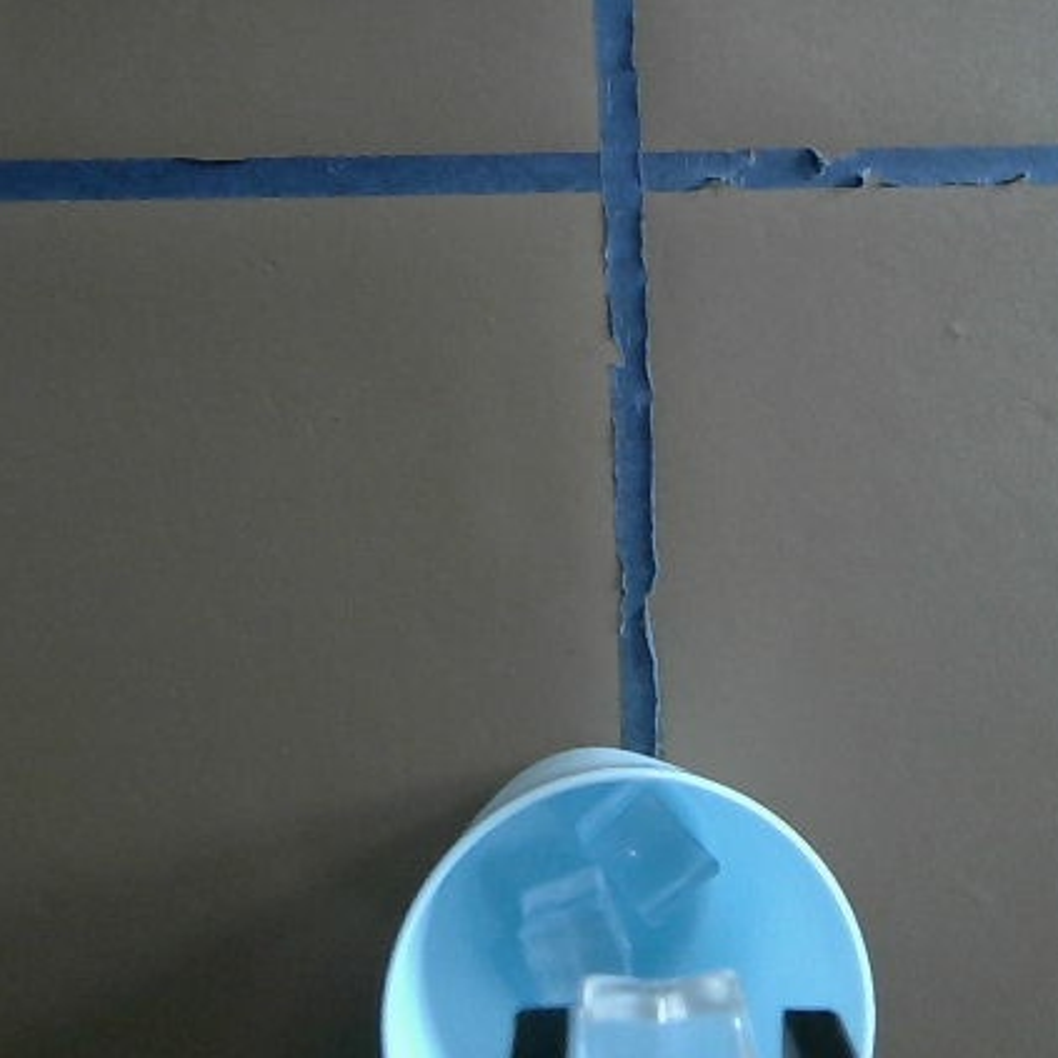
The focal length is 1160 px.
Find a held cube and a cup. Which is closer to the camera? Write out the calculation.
Held cube: pixel (659, 1014), depth ≈ 15.9 cm
Cup: pixel (431, 959), depth ≈ 21.7 cm
Compare the depths: 15.9 < 21.7
Answer: held cube
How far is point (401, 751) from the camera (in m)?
0.263
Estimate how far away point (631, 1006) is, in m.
0.159
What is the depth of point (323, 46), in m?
0.275
